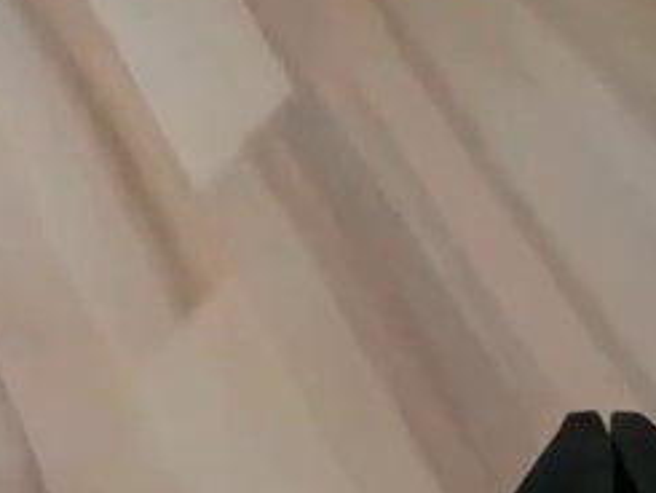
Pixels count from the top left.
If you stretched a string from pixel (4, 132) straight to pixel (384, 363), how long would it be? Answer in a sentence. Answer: From pixel (4, 132) to pixel (384, 363) it is 16.9 cm.
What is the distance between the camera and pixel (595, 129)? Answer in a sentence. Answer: The range from the camera to pixel (595, 129) is 18.2 cm.
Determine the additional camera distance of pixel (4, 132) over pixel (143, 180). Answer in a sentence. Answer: Seen from the camera, pixel (4, 132) lies further off than pixel (143, 180) by about 4.5 cm.
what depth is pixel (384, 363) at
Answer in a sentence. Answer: The distance from the camera to pixel (384, 363) comes out to 20.7 cm.
